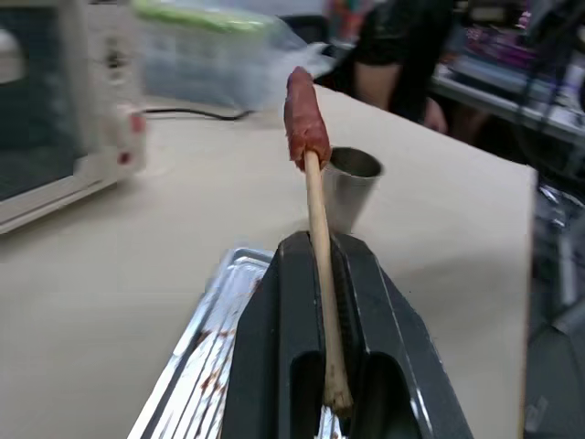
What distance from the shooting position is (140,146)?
356mm

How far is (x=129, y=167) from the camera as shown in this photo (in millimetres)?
356

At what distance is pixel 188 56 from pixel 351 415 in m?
0.595

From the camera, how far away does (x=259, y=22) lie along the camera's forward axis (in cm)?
55.0

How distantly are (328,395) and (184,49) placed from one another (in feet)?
1.955

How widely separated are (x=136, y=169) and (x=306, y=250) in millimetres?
334

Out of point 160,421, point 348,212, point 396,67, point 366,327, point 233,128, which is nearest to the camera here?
point 366,327

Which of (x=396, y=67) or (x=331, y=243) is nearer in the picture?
(x=331, y=243)

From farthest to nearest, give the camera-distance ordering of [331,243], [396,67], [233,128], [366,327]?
[396,67] > [233,128] > [331,243] > [366,327]

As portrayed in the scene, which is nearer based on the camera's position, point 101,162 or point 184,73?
point 101,162

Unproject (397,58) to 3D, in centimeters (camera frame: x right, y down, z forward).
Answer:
(27.1, -41.0, 89.4)

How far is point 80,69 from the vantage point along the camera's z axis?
26.7 cm

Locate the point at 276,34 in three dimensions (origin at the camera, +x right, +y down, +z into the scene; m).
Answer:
(-0.020, -0.292, 0.553)

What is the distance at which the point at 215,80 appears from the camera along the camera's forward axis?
0.569m

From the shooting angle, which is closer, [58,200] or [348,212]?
[58,200]

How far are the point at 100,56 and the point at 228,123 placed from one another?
282 millimetres

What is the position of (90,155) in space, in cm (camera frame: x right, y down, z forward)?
(-17.5, -5.7, 31.1)

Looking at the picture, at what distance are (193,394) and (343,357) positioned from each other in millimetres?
187

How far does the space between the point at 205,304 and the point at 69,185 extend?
0.525ft

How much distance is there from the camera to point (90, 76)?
0.276 m

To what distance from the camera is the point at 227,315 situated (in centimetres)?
27.1

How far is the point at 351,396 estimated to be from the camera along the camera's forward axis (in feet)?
0.206

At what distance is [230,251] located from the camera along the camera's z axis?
13.05 inches
